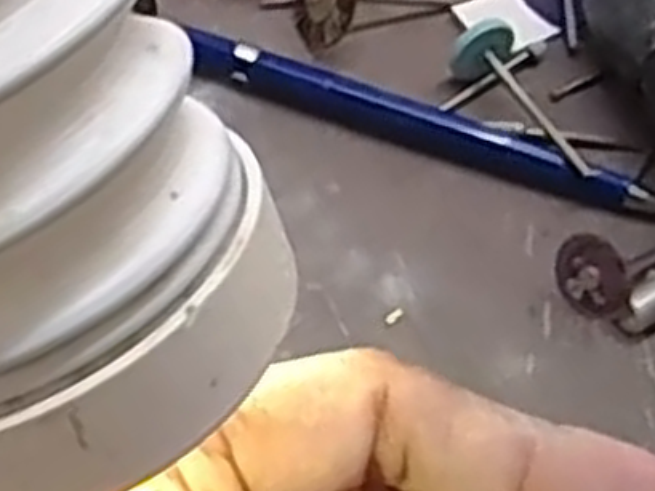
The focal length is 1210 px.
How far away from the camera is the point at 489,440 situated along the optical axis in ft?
0.526

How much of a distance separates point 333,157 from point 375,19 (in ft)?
0.163

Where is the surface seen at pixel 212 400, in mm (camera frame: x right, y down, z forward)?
(-12, 16, 126)

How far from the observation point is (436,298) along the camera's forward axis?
0.267m

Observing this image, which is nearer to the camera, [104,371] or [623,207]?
[104,371]

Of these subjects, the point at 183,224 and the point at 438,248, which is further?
the point at 438,248

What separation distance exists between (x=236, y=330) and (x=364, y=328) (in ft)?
0.435

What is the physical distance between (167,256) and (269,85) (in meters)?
0.175

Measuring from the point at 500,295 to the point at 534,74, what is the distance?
0.069 meters

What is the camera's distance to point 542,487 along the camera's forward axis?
16.2 centimetres

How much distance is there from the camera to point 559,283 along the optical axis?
0.270 meters

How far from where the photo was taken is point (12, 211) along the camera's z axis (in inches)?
4.27

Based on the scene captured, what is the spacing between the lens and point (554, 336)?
265 mm

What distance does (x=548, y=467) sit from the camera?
0.161m

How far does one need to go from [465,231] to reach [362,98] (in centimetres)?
4.0

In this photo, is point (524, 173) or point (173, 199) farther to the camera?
point (524, 173)

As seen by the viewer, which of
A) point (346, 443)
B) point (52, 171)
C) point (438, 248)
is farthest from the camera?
point (438, 248)

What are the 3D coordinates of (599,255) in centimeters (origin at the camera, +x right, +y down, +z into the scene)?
(5.6, 0.2, 26.0)

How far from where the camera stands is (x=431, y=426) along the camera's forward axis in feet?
0.525

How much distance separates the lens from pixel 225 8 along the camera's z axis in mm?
313

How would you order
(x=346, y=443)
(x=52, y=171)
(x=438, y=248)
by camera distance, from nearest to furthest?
(x=52, y=171), (x=346, y=443), (x=438, y=248)

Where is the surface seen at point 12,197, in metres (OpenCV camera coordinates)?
(-0.029, -0.004, 0.109)

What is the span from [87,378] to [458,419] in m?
0.060
